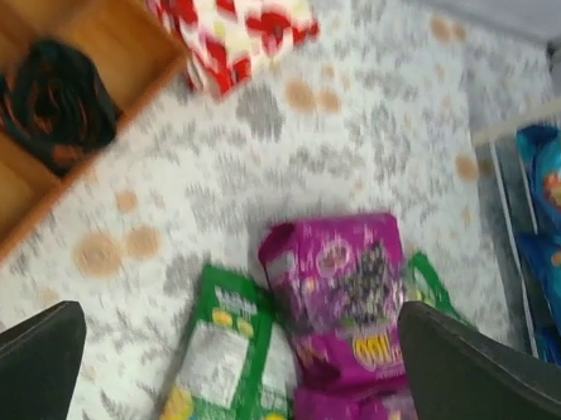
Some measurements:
### For alignment with the green bag at (220, 370), would you move the gripper left or right?
Left

### right shift needed to reach the purple bag at (341, 288)? Write 1 for yes and 0 for no.
1

### How much more forward travel do the fingers need to be level with the purple bag at (341, 288)?
Approx. 7.9 inches

### Along the approach direction, how far must the gripper still advance to reach the green bag at (220, 370)?
Approx. 4.8 inches

